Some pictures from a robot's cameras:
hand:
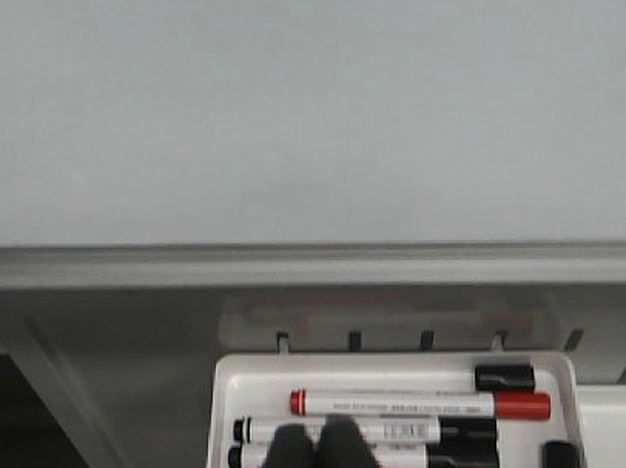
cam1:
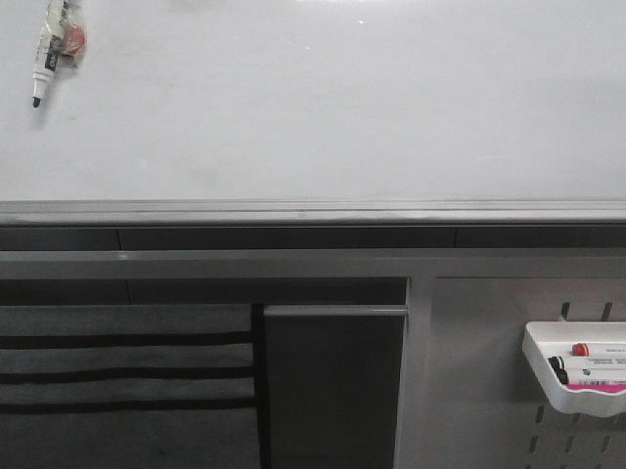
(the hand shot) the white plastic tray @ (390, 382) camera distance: 420 millimeters
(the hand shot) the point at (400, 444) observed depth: 399 millimeters
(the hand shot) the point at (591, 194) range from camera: 284 millimeters
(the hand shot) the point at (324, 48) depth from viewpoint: 268 millimeters
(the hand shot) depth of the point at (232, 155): 284 millimeters
